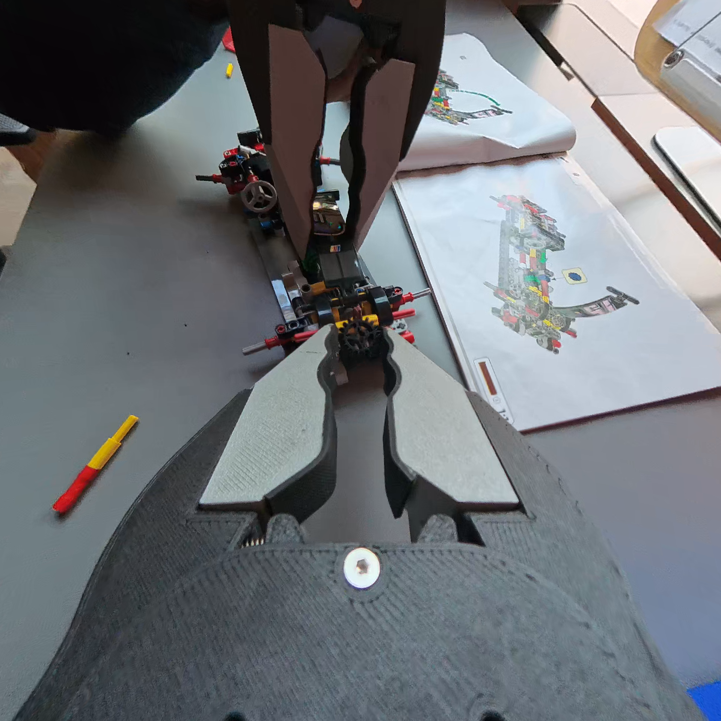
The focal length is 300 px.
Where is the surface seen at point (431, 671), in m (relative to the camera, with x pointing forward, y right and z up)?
(0.040, 0.009, -0.041)

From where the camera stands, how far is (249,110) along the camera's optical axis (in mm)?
330

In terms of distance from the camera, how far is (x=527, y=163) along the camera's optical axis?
0.983 feet

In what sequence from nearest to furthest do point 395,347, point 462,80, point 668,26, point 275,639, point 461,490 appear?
point 275,639 → point 461,490 → point 395,347 → point 668,26 → point 462,80

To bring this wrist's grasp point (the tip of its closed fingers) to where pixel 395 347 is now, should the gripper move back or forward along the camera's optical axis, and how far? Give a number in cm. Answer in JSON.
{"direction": "back", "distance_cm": 3.5}

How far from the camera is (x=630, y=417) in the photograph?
0.650ft

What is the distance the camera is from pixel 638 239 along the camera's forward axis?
0.262 metres

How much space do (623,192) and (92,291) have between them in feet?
1.550

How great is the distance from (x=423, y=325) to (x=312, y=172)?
0.396 feet

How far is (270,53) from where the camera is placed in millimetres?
126

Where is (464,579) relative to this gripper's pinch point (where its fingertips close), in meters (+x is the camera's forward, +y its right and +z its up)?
(-0.104, 0.017, -0.049)

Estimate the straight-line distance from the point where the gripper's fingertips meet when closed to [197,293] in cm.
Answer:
14.9

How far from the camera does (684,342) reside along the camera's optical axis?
8.65 inches

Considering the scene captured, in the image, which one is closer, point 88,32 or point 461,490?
point 461,490

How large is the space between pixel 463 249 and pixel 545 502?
0.750ft

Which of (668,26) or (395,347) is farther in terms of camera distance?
(668,26)

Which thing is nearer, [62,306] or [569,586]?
[569,586]

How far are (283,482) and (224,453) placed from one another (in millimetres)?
18

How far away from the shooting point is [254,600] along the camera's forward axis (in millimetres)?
46

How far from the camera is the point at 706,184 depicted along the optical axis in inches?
11.69

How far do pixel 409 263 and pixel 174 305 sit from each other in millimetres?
183

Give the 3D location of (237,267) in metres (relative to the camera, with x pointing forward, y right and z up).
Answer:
(0.240, -0.098, 0.074)

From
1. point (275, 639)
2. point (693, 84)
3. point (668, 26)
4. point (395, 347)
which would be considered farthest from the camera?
point (668, 26)

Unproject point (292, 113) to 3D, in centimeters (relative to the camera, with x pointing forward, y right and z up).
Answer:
(14.0, -3.2, 11.5)

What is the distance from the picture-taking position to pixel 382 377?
20.5 cm

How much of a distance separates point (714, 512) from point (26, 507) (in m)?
0.389

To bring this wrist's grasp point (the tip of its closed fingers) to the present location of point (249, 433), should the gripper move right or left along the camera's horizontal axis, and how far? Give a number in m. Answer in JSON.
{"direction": "left", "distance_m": 0.029}
